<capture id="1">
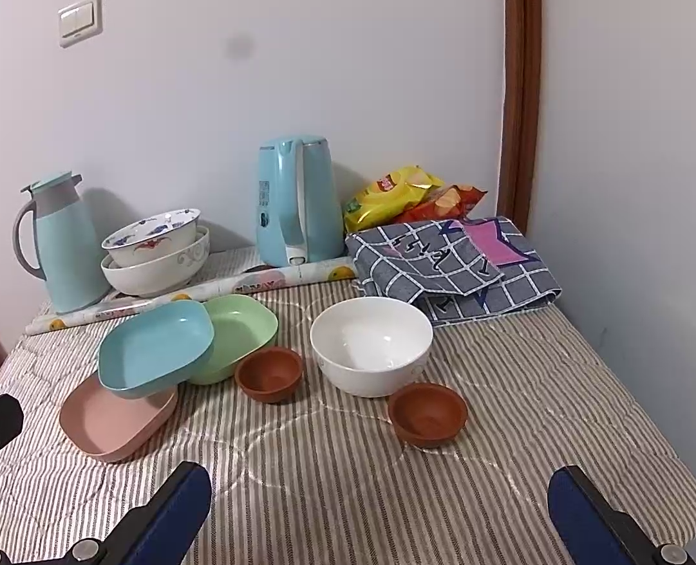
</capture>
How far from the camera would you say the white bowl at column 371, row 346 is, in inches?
16.8 inches
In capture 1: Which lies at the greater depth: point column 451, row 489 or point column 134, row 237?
Point column 134, row 237
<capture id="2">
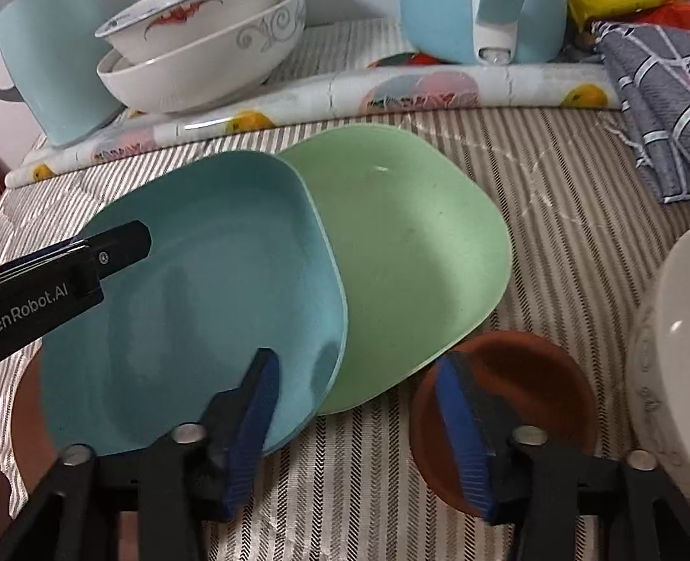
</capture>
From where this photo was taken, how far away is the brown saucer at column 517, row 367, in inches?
5.6 inches
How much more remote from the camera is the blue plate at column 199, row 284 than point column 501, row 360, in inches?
1.4 inches
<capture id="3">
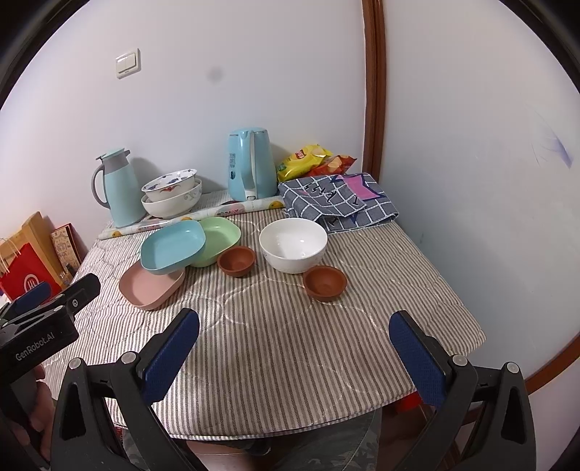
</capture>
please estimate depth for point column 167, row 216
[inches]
21.2 inches
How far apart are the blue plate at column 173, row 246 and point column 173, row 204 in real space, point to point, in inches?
6.3 inches
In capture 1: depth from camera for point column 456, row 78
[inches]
26.5 inches
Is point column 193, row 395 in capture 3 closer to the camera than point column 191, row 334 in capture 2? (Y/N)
N
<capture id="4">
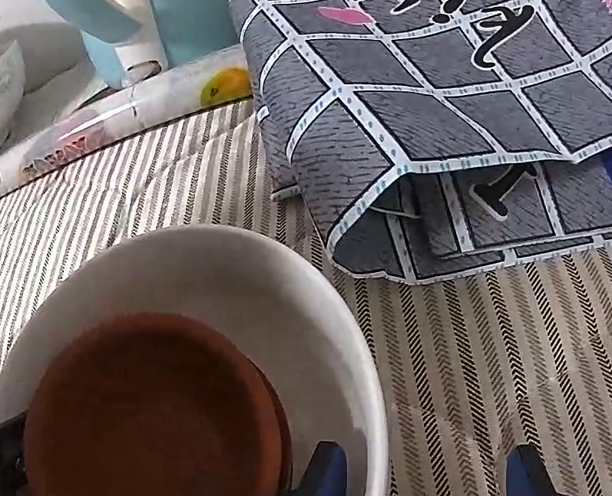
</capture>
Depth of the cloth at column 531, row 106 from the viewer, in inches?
6.7 inches
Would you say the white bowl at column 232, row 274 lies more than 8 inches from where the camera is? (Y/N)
N
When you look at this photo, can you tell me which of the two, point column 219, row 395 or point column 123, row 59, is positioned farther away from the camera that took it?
Point column 123, row 59
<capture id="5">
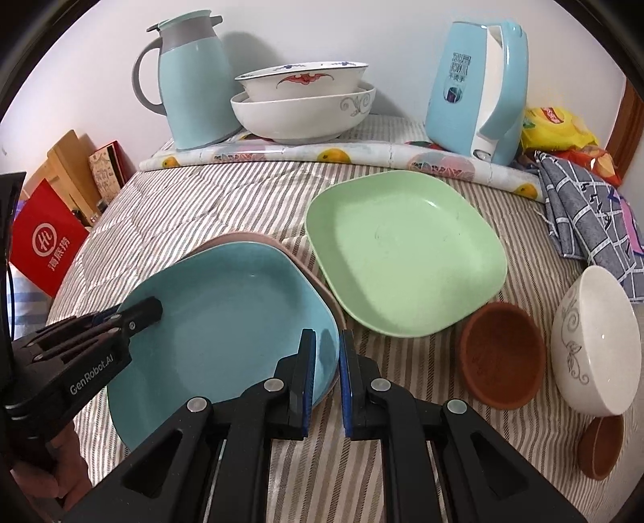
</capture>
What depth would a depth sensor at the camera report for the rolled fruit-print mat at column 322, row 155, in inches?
10.1 inches
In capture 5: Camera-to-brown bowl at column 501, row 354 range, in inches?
5.3 inches
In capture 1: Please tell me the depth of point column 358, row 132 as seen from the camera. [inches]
27.5 inches
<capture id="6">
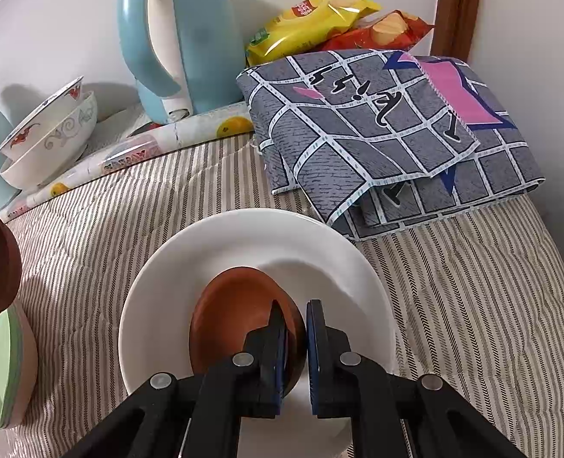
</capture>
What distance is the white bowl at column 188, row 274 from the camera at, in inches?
5.1 inches
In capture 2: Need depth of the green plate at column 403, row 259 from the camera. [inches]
7.9 inches
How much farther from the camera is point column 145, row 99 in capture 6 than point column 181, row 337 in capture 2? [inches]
4.0 inches
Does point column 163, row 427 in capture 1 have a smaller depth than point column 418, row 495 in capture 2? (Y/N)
N
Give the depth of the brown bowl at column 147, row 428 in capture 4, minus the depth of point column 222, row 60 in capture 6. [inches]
-5.1 inches
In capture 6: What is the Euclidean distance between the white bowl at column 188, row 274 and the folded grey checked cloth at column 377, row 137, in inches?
6.4 inches
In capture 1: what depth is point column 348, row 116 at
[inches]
26.9 inches
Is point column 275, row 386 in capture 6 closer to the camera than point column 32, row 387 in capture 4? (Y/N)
Y
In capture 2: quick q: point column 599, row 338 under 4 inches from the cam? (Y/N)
N
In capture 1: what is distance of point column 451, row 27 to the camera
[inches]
24.5 inches
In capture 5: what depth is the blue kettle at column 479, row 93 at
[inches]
7.4 inches
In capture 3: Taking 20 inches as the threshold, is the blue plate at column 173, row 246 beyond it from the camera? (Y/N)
N
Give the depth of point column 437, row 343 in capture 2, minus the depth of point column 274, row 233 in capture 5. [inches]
-1.6 inches
